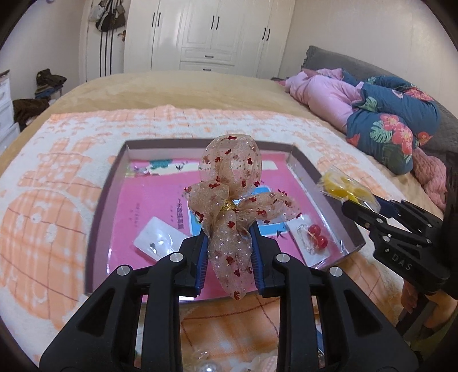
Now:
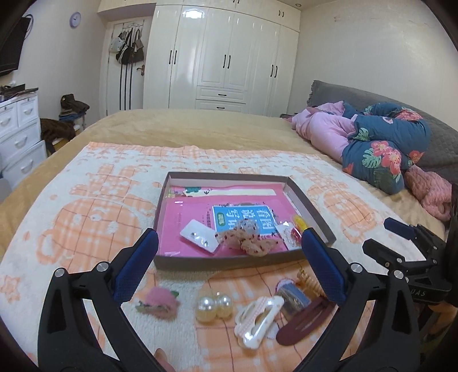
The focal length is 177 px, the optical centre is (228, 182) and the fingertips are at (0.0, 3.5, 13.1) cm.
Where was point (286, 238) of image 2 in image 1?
[301, 240]
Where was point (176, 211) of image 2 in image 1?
[134, 199]
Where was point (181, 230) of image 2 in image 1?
[137, 236]
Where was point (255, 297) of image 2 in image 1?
[256, 345]
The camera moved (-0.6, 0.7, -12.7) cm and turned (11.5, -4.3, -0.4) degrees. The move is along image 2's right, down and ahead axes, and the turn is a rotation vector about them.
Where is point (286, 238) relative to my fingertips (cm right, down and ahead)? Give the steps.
In image 1: (301, 240)
Lens distortion: significant, but it mostly cancels in the depth
Without the rotation = (301, 240) rotated by (-11.5, 4.3, 0.4) degrees = (325, 287)
Disparity in y = 287 − 238 = 49 px
Pixels from centre = 287 − 182 = 105 px
Depth = (focal length × move down − pixels from centre × move ahead) ÷ disparity = (177 × 0.7 − 105 × (-12.7)) ÷ 49 = (123.9 − (-1333.5)) ÷ 49 = 1457.4 ÷ 49 = 29.7 cm
Right of the camera ≈ 10.5 cm
Down from the camera ≈ 10.1 cm
Offset = (right, down, depth) − fingertips = (10.5, 10.1, 29.7) − (0.0, 3.5, 13.1) = (10.5, 6.6, 16.6) cm
Between the fingers? no
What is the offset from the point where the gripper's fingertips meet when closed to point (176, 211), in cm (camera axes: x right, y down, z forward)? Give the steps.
In image 1: (134, 199)
Lens distortion: too large to triangulate
Depth ≈ 32.9 cm
Right of the camera ≈ -10.1 cm
Down from the camera ≈ 5.6 cm
Offset = (right, down, depth) − fingertips = (-10.1, 5.6, 32.9) − (0.0, 3.5, 13.1) = (-10.1, 2.1, 19.8) cm
Between the fingers? no
